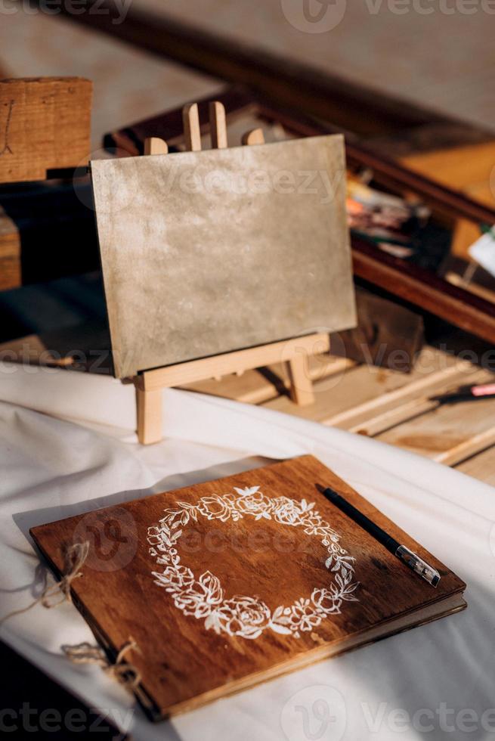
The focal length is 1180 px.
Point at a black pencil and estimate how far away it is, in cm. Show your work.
Position in the image: (383, 537)
Edge pixels: (317, 484), (437, 582)
Size in pixels = √((437 - 317)² + (582 - 484)²) = 155 px
True size ≈ 11.5 cm
Distance = focal length · true size / size in pixels = 1180 · 11.5 / 155 = 87.5 cm
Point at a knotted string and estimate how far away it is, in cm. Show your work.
Position in the image: (102, 661)
Edge pixels: (63, 646), (141, 677)
Size in pixels = √((141 - 63)² + (677 - 646)²) = 84 px
True size ≈ 5.4 cm
Distance = focal length · true size / size in pixels = 1180 · 5.4 / 84 = 75.9 cm
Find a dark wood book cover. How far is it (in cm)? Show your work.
Position in the image: (239, 580)
Edge pixels: (58, 574), (460, 580)
Size in pixels = √((460 - 58)² + (580 - 574)²) = 402 px
True size ≈ 28.1 cm
Distance = focal length · true size / size in pixels = 1180 · 28.1 / 402 = 82.5 cm
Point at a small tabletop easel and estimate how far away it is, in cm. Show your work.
Position in the image: (229, 359)
Edge pixels: (214, 102), (223, 374)
Size in pixels = √((223 - 214)² + (374 - 102)²) = 272 px
True size ≈ 23.1 cm
Distance = focal length · true size / size in pixels = 1180 · 23.1 / 272 = 100.2 cm
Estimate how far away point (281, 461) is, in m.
0.999
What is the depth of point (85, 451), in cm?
96.8
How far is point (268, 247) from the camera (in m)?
1.026
